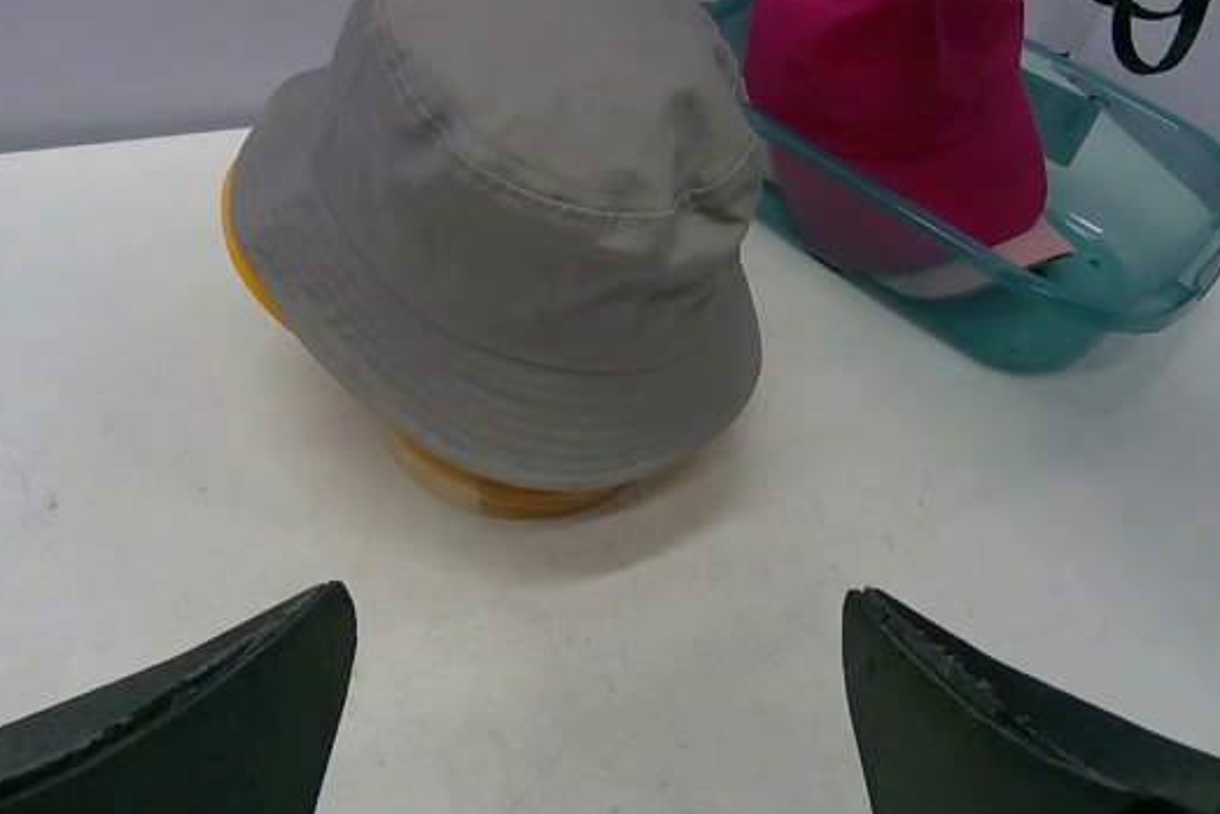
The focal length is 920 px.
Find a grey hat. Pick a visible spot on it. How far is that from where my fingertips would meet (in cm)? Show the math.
Where the fingertips would meet: at (601, 603), depth ~ 14.9 cm
Grey hat: at (493, 208), depth ~ 30.0 cm
Ahead = object depth - fingertip depth = 30.0 - 14.9 = 15.1 cm
Right of the fingertips ~ -4.0 cm
Down from the fingertips ~ -11.2 cm
Straight-line distance = sqrt(ahead**2 + right**2 + down**2) = sqrt(15.1**2 + (-4.0)**2 + (-11.2)**2) = 19.2 cm
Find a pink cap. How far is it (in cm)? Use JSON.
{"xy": [882, 57], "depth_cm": 53.5}
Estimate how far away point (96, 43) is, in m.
0.542
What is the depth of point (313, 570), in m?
0.430
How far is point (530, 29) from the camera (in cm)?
30.0
